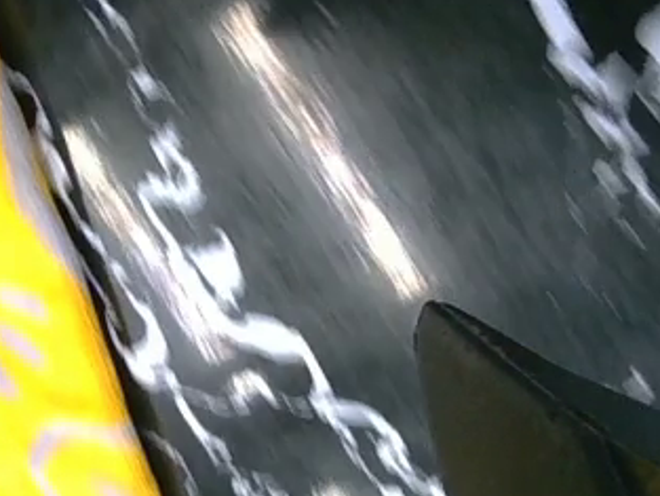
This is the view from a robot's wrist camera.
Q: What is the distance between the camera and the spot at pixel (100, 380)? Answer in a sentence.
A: Its depth is about 26.8cm.
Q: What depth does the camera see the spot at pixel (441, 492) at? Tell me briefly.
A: About 27.2cm from the camera.
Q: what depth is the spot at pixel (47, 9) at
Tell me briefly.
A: 21.4cm, roughly.
